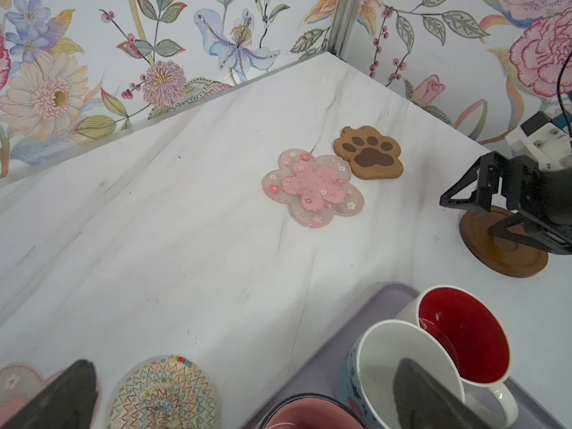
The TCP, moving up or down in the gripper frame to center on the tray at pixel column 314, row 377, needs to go 8.2in down.
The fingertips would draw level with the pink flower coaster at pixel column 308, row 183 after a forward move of 15.3in.
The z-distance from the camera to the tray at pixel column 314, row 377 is 12.6in.
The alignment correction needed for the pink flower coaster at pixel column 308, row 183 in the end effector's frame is 4.2in to the right and 4.1in down.
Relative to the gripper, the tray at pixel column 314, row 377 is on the right.
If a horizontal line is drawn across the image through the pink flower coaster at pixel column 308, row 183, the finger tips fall below it.
